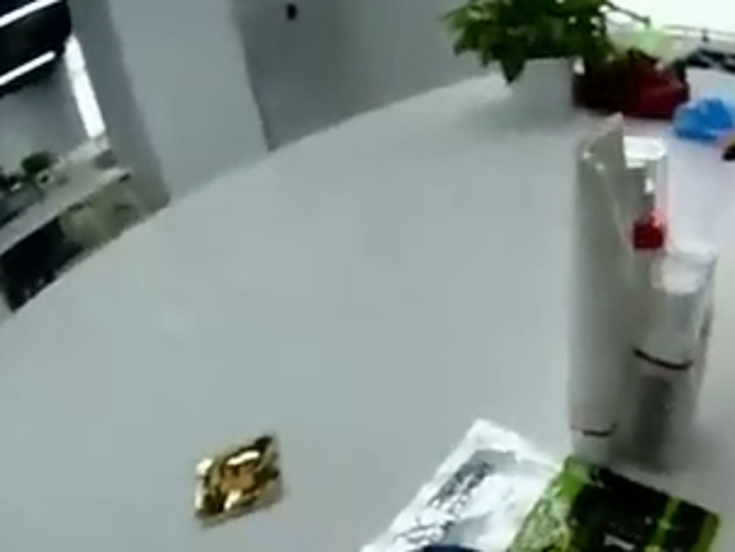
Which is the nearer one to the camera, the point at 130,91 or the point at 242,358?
the point at 242,358

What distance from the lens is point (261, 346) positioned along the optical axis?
0.47 m

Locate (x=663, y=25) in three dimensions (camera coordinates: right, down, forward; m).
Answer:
(1.196, -1.195, 1.812)

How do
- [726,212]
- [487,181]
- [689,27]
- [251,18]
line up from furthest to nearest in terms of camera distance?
1. [251,18]
2. [689,27]
3. [487,181]
4. [726,212]

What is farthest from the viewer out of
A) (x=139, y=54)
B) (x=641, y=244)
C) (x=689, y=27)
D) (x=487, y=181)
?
(x=139, y=54)

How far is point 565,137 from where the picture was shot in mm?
850

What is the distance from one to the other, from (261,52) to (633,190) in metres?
3.43

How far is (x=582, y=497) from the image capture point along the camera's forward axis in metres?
0.24

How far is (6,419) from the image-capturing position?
1.679 feet

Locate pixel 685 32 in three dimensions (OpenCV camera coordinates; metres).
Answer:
(1.276, -1.161, 1.763)

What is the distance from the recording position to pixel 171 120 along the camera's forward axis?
8.359 ft

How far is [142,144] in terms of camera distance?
2.54 metres

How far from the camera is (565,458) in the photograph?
26.4 cm

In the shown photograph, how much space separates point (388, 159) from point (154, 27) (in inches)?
83.44

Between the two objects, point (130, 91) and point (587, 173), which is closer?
point (587, 173)

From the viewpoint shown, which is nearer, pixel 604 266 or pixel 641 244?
pixel 604 266

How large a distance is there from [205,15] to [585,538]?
2.96 metres

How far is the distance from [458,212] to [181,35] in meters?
2.46

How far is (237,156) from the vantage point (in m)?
2.92

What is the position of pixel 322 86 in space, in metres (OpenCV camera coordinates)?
(-0.305, -1.208, 3.104)

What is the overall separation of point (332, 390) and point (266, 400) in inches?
2.22

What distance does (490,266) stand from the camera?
19.24 inches

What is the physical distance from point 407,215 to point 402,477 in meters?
0.42
